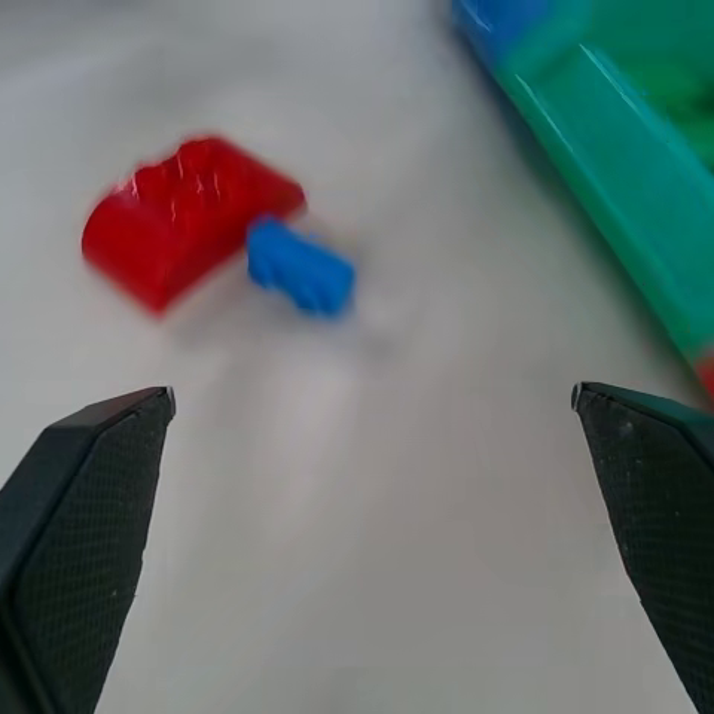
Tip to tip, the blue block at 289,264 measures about 0.03 m.
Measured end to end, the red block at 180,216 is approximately 0.06 m.
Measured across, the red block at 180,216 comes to 0.03 m.
